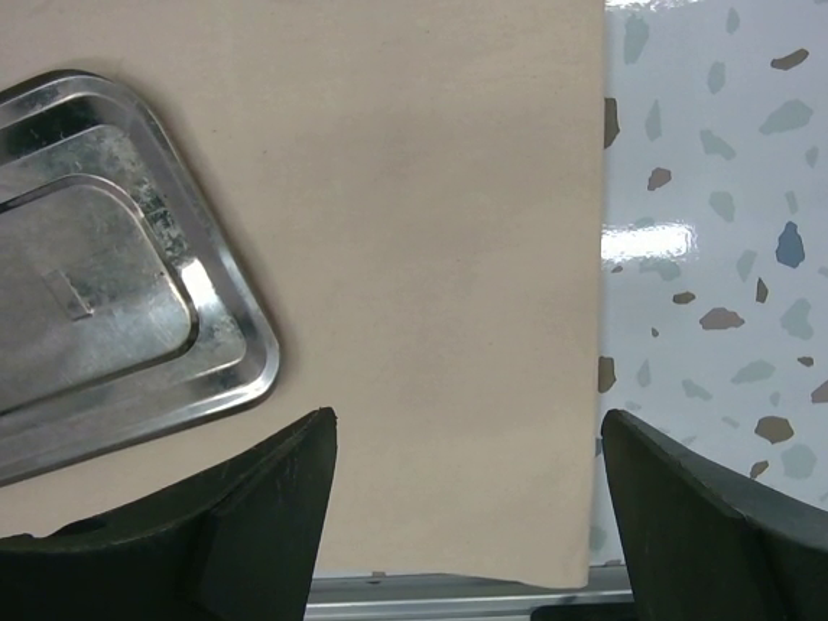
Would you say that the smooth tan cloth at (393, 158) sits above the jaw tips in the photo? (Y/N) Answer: Y
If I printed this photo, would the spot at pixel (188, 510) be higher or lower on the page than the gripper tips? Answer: lower
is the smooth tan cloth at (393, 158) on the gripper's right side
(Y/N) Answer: N
